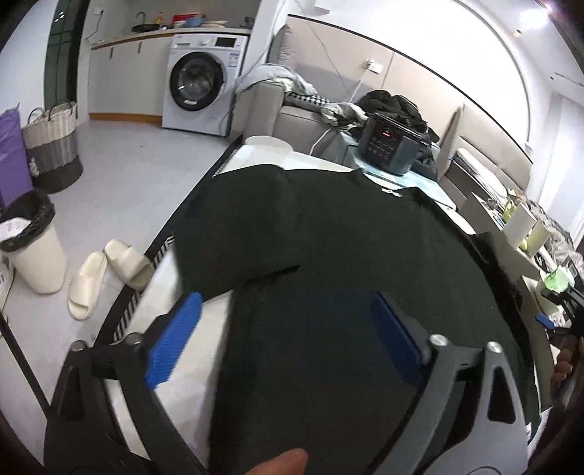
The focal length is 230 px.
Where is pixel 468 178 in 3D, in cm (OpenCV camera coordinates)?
(204.7, -59.4, 187.6)

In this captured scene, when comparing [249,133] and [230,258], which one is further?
[249,133]

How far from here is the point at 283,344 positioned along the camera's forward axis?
0.659 ft

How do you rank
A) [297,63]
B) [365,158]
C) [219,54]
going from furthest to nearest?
[297,63] → [219,54] → [365,158]

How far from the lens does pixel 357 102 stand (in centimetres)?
211.2

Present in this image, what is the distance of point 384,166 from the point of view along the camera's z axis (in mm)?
993

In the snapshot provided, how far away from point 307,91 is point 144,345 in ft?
5.968

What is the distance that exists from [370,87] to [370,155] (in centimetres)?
174.2

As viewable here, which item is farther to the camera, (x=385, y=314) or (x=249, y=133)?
(x=249, y=133)

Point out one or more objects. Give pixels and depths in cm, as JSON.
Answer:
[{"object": "black garment", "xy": [347, 256], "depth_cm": 31.8}, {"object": "worktop", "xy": [193, 369], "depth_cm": 16.4}, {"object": "red display", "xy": [386, 134], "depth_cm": 92.6}]

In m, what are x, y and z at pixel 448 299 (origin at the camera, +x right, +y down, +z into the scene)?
(0.280, 0.116, 0.303)

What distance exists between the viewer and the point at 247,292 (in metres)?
0.235

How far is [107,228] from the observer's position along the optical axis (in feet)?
2.842

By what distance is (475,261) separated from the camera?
1.376ft

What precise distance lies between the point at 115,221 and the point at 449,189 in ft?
9.842

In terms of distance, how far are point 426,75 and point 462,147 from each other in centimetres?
104.3

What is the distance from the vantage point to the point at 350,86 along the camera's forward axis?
6.707ft

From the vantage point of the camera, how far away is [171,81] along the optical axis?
4.963 ft
